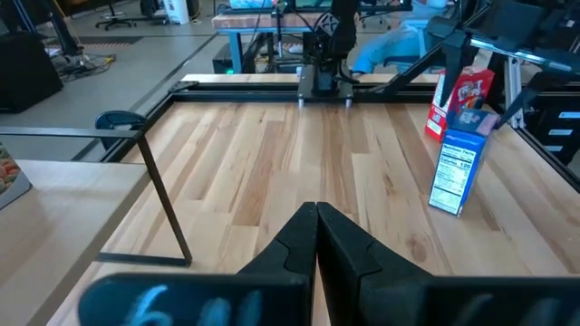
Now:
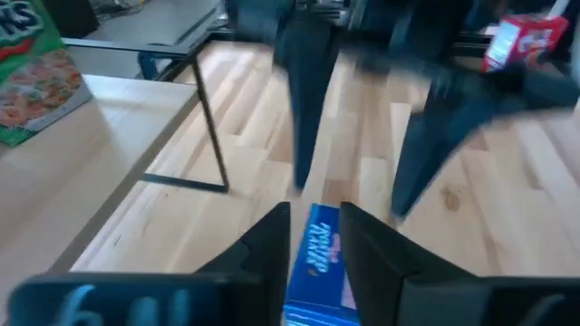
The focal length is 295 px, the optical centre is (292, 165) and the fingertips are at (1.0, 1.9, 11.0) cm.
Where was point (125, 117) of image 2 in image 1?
[68, 206]
